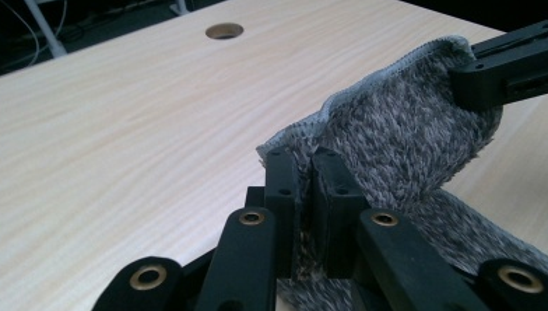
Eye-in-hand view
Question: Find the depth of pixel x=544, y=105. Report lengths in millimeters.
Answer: 282 mm

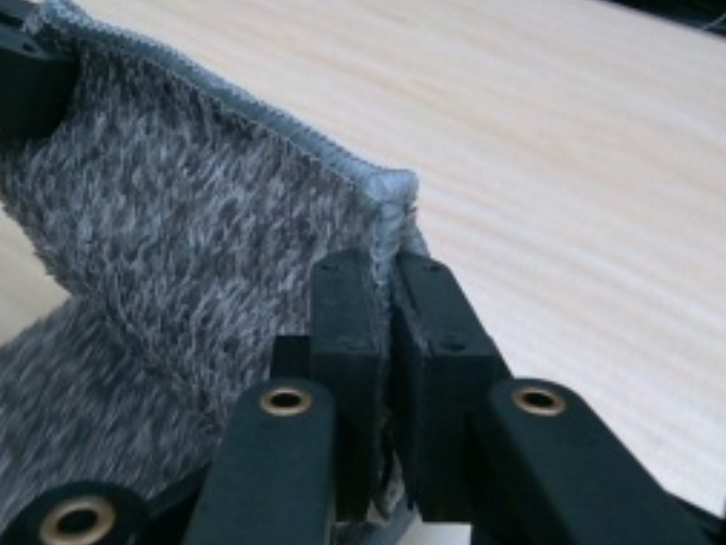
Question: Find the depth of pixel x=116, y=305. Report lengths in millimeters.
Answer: 114 mm

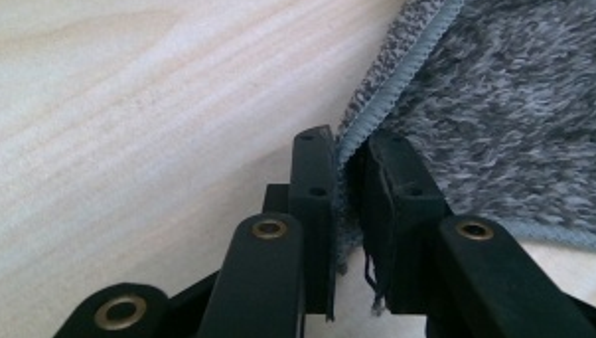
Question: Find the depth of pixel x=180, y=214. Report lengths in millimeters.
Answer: 110 mm

